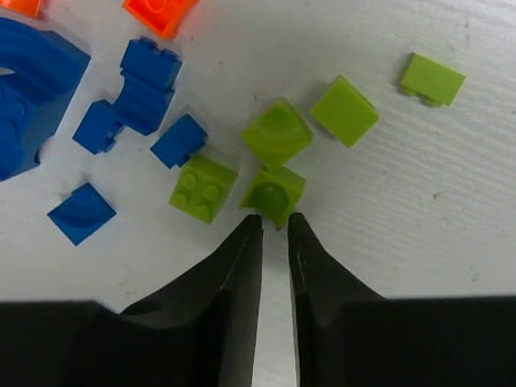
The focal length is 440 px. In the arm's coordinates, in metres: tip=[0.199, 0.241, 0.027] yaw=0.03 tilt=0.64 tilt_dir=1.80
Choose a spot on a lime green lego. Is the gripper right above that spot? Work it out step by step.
Lime green lego: at (274, 192)
Spot straight below the gripper: (275, 222)
Error right in the image ~ 0.000 m
Error up in the image ~ 0.012 m
Image right, in the arm's axes = (cos(yaw), sin(yaw)) = (cos(0.03), sin(0.03)) = (1.000, 0.030)
Image up, in the arm's axes = (-sin(yaw), cos(yaw)) = (-0.030, 1.000)
Move = error right * image right + error up * image up = 0.000 * (1.000, 0.030) + 0.012 * (-0.030, 1.000) = (0.000, 0.012) m
New position = tip + move = (0.199, 0.241) + (0.000, 0.012) = (0.199, 0.253) m
Length of the move = sqrt(0.000**2 + 0.012**2) = 0.012 m
Lined up (within 0.02 m)? 0.012 < 0.02, so yes
